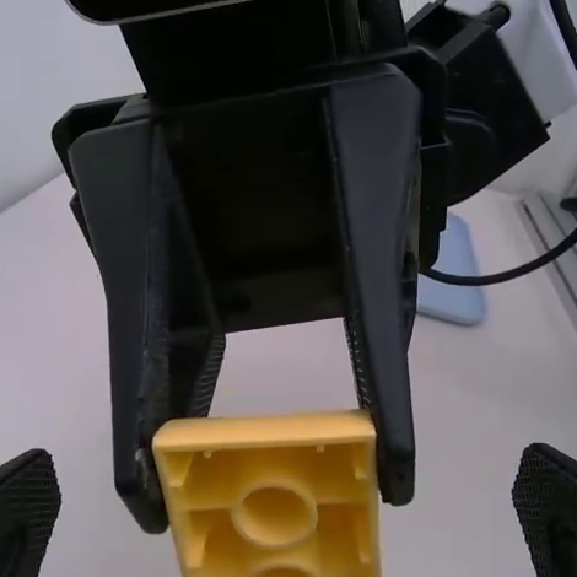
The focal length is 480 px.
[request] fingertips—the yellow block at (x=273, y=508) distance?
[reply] The gap is 22 millimeters.
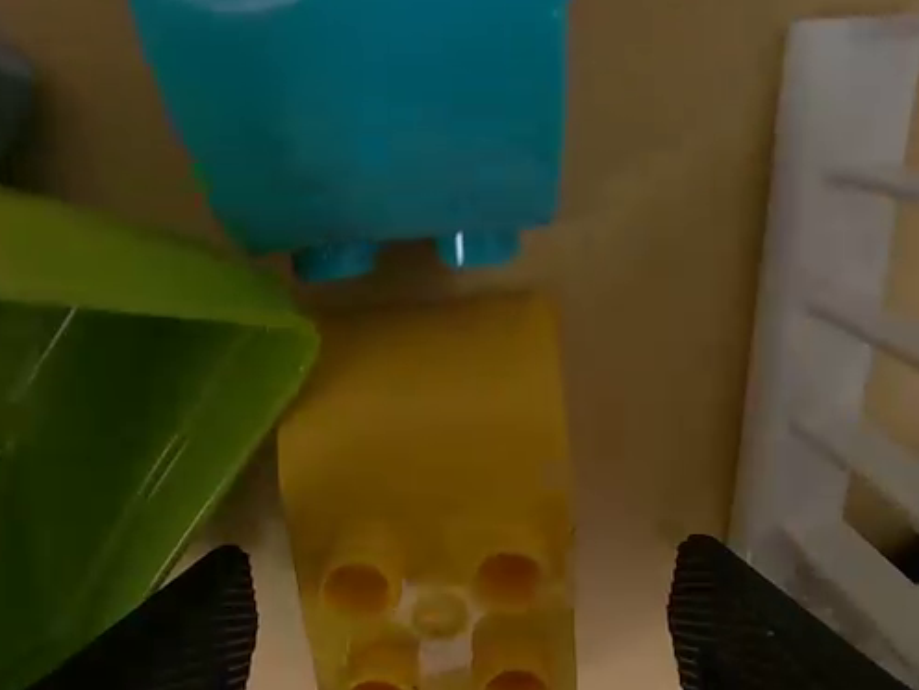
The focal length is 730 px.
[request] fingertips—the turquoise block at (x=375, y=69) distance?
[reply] The gap is 66 millimeters.
